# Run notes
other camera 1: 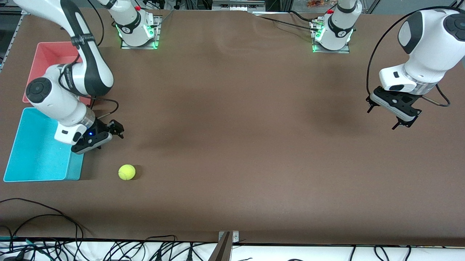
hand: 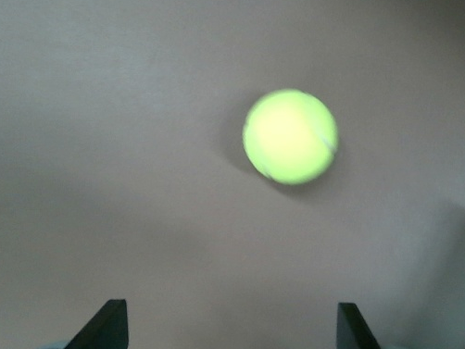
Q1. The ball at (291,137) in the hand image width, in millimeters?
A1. I'd estimate 72mm.

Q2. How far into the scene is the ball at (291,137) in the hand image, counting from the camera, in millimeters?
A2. Close to 250mm.

